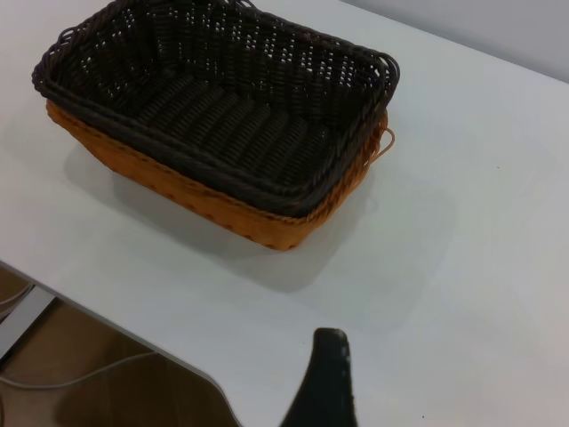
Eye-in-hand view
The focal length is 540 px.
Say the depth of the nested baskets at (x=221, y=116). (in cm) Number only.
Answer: 62
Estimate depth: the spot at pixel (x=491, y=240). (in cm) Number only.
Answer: 57
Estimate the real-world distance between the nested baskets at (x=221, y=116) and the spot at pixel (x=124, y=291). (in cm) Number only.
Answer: 23
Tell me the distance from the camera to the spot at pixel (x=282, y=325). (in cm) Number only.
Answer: 51
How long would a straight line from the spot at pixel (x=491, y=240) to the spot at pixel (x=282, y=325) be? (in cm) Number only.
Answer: 24
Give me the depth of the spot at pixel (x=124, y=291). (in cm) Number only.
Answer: 52
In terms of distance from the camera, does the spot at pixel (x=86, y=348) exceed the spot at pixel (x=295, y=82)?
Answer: yes
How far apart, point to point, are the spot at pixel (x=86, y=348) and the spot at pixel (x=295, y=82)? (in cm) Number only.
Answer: 95
